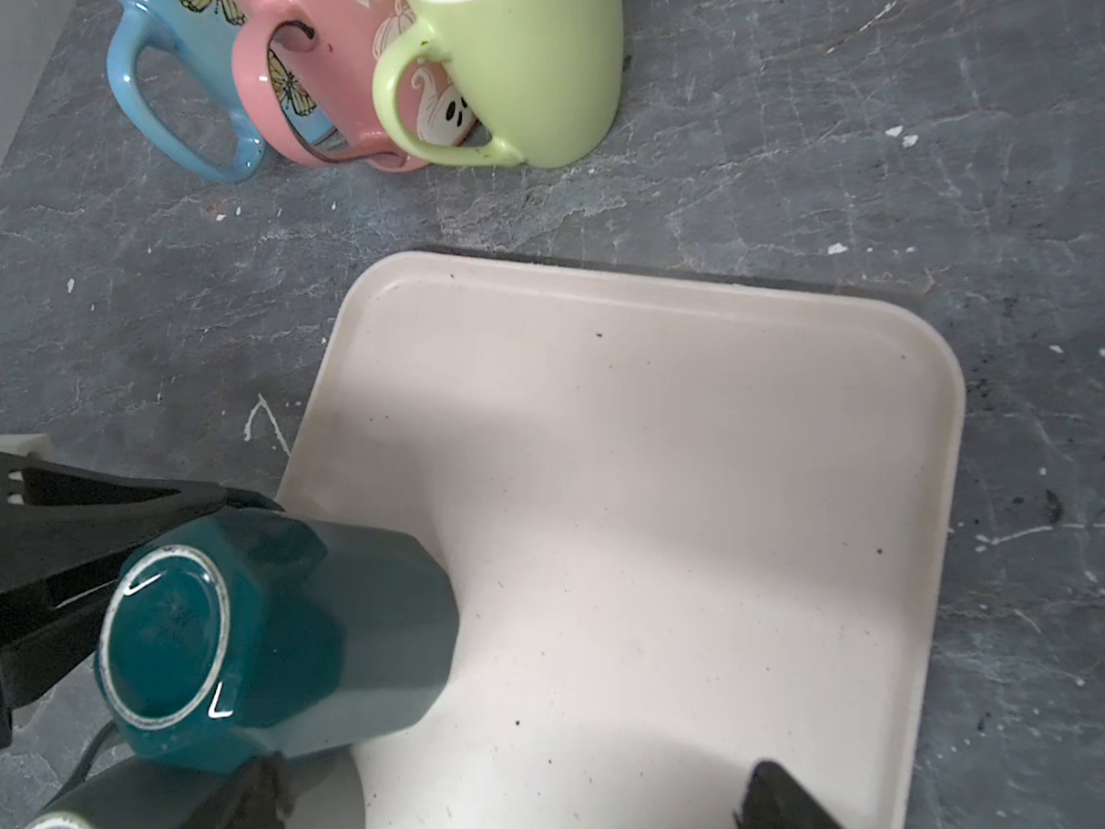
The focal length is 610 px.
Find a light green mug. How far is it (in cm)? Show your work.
Position in the image: (541, 69)
Opposite edges: (408, 28), (622, 28)
Size in the image = 622 − 408 = 214 px
Physical size ≈ 8.8 cm
Distance = focal length × physical size ÷ size in the image = 610 × 8.8 ÷ 214 = 25.1 cm
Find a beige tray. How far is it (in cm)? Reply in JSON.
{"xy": [662, 461], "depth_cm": 25.1}
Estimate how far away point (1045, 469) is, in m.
0.209
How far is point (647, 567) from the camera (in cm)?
24.2
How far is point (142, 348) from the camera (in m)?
0.381
